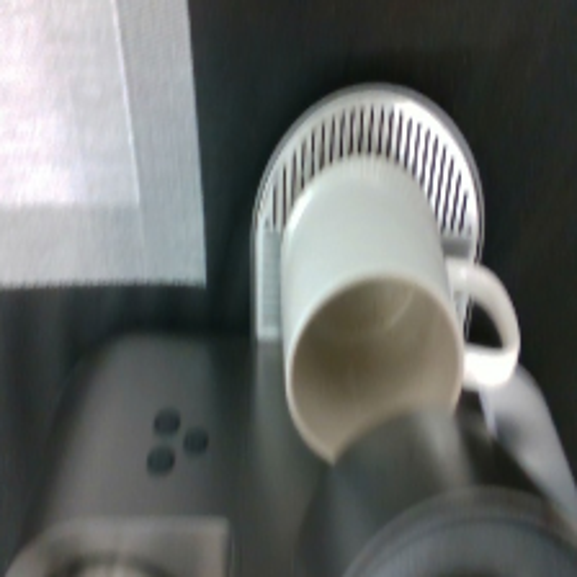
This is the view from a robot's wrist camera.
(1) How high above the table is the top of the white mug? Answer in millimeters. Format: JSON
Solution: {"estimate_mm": 110}
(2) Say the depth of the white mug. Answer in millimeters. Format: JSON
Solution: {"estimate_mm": 418}
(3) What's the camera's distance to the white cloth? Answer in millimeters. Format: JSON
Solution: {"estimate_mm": 412}
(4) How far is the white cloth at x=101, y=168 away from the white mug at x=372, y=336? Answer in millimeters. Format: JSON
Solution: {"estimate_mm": 191}
